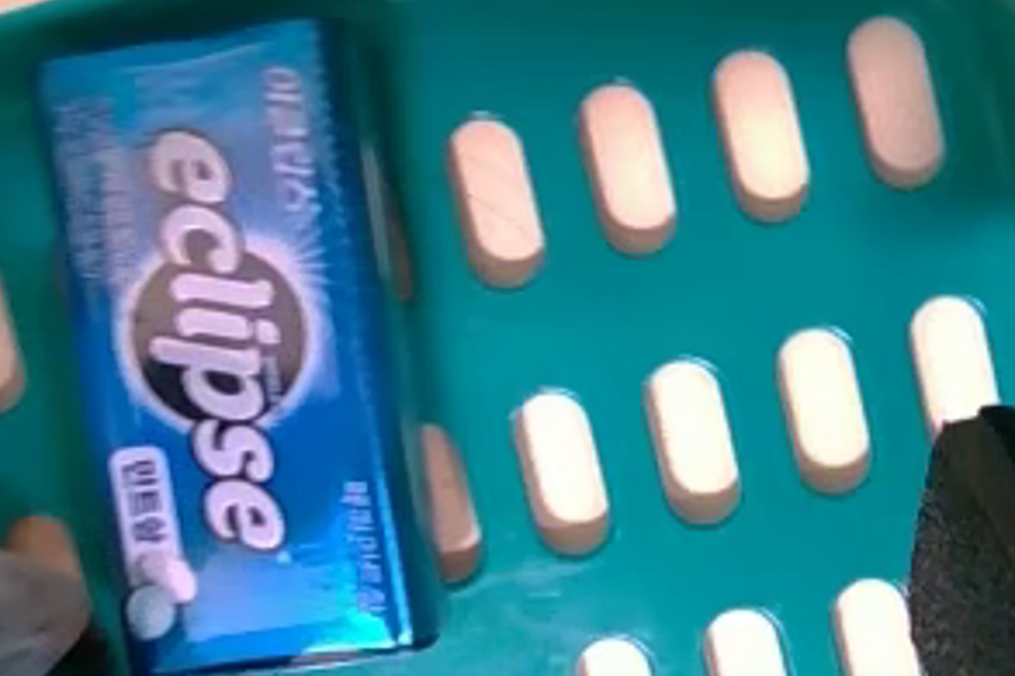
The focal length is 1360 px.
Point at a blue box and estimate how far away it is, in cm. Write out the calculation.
Position in the image: (226, 296)
Endpoints: (193, 43), (276, 661)
Size in the image = sqrt((276 - 193)^2 + (661 - 43)^2) = 624 px
Real size: about 7.5 cm
Distance from the camera = focal length * real size / size in the image = 1360 * 7.5 / 624 = 16.3 cm
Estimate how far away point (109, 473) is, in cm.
16.5
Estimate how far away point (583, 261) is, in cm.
18.3
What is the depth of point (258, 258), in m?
0.162
